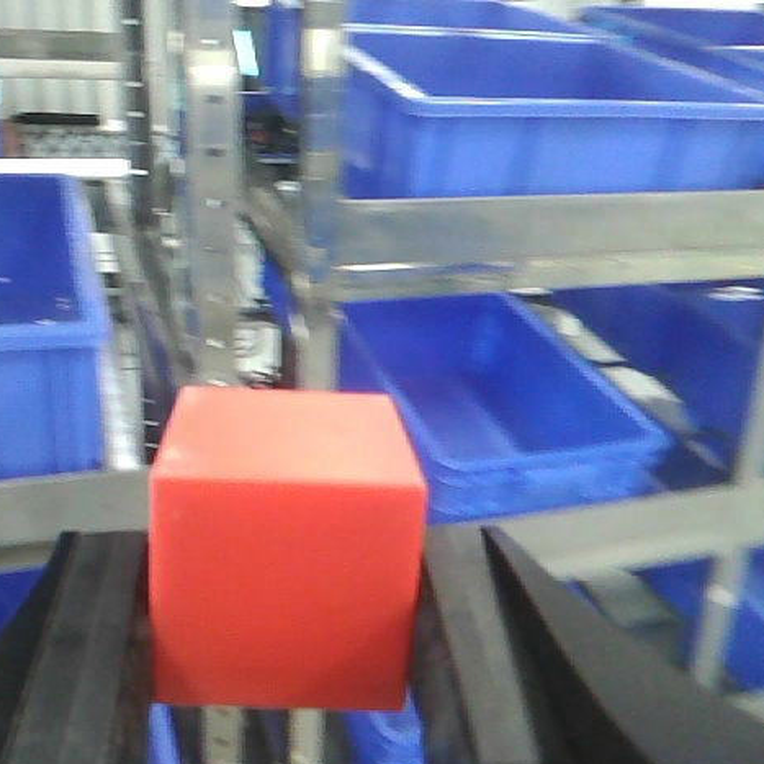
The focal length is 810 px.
To grasp the red block, the gripper must open about 3.4 centimeters.
The distance of the red block at pixel (x=290, y=494) from the large blue bin at pixel (x=453, y=115) is about 81.9 centimeters.
